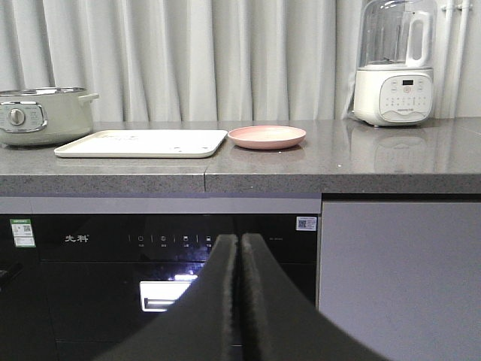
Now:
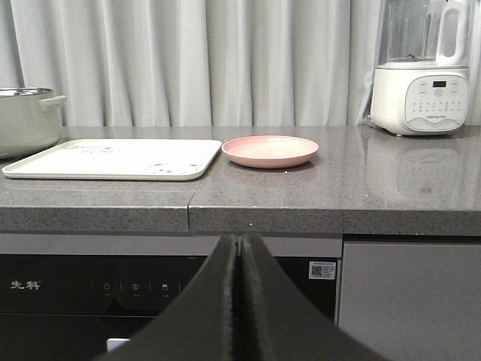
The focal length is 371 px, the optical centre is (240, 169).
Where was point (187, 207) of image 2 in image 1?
[203, 174]
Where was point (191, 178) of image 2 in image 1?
[204, 156]
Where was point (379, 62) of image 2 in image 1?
[359, 65]
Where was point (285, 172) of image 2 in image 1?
[279, 152]
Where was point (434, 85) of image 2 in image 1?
[403, 83]
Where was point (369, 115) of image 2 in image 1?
[352, 110]
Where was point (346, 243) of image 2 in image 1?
[324, 202]
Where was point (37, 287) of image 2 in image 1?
[85, 240]
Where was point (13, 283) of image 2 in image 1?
[67, 237]
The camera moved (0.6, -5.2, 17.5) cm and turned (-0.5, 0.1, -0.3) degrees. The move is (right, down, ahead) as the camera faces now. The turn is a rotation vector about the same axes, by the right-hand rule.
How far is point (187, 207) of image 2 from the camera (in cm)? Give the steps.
Same point in image 1: (203, 174)
Lens distortion: small
With the camera's turn undone = (203, 174) rotated by (0.5, -0.1, 0.3) degrees = (202, 171)
Parallax in y = 171 − 207 = -36 px
Pixels from centre = 171 − 169 = 2 px
Depth = (focal length × move down − pixels from centre × move ahead) ÷ parallax = (371 × (-5.2) − 2 × 17.5) ÷ (-36) = (-1929.2 − 35) ÷ (-36) = -1964.2 ÷ (-36) = 54.6 cm
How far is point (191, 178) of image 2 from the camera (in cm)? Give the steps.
Same point in image 1: (204, 156)
Lens distortion: small
With the camera's turn undone = (204, 156) rotated by (0.5, -0.1, 0.3) degrees = (203, 153)
Parallax in y = 153 − 178 = -25 px
Pixels from centre = 153 − 169 = -16 px
Depth = (focal length × move down − pixels from centre × move ahead) ÷ parallax = (371 × (-5.2) − (-16) × 17.5) ÷ (-25) = (-1929.2 − (-280)) ÷ (-25) = -1649.2 ÷ (-25) = 66.0 cm
